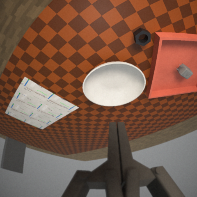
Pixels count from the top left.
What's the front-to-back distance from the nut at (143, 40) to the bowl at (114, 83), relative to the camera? ~10.9 cm
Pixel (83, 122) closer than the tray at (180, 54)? nope
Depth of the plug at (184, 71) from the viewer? ~26.3 cm
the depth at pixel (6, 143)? ~181.3 cm
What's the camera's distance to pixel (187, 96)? ~40.2 cm
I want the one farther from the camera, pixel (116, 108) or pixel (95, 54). pixel (116, 108)
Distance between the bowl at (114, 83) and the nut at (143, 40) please ~14.5 cm
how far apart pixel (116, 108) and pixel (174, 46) ~28.4 cm
